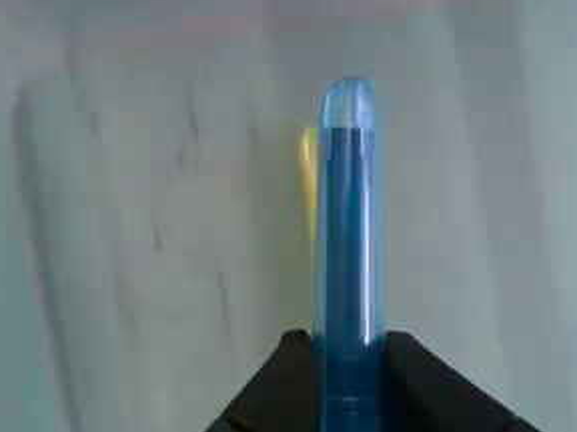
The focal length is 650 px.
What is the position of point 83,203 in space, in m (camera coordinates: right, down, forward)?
(-0.047, -0.003, 0.148)

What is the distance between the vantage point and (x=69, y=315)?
0.484 feet

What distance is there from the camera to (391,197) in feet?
0.51

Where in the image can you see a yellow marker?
[311,189]

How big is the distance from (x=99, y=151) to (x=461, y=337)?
0.10 m

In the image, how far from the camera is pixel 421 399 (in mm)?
78

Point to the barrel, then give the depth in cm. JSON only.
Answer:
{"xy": [343, 359], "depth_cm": 9.9}

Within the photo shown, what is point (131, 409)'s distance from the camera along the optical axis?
14.8cm

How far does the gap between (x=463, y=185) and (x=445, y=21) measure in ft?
0.13

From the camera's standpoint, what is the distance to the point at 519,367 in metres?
0.16

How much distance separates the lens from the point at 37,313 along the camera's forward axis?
14.7 cm

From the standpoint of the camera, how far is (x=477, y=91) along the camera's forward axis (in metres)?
0.16

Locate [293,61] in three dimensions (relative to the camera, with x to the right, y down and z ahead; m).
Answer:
(0.001, -0.036, 0.153)

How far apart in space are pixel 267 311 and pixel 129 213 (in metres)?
0.04

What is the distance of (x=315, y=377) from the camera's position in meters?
0.09

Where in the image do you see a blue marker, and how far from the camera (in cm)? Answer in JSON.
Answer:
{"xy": [347, 231], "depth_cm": 10.4}

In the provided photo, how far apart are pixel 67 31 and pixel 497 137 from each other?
0.10 metres
